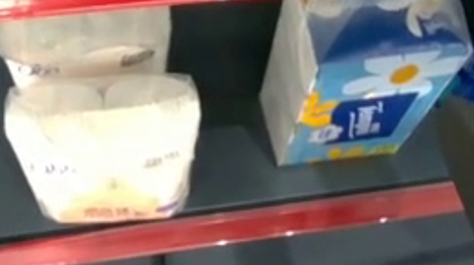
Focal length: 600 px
**Suppose I mirror this picture across its horizontal axis. Would the blue-and-white box seen at <370, 53> then appear on the left or right?**
right

**To approach the white pack, should a gripper at the image's centre head left or right in the picture?**
left

